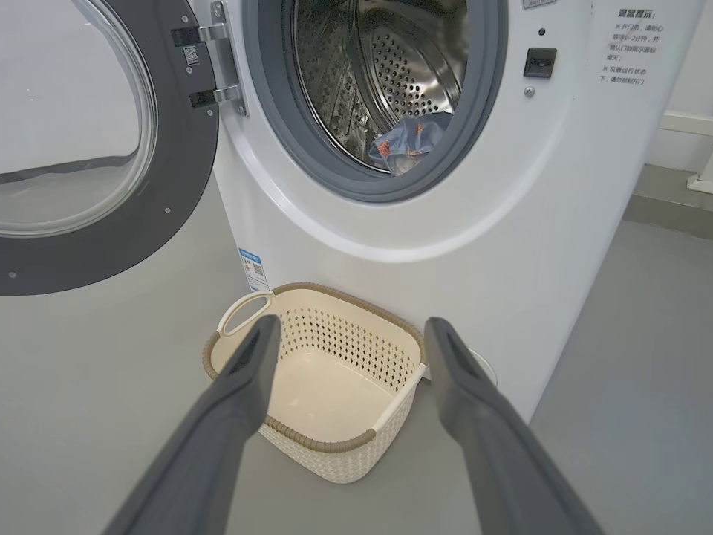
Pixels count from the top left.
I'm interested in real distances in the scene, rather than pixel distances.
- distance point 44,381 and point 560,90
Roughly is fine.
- 86 centimeters
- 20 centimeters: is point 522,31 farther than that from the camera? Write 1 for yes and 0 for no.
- 1
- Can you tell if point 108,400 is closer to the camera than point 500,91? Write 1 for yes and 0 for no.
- 0
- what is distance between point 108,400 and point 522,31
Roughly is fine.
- 73 centimeters
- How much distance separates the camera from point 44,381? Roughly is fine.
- 61 centimeters
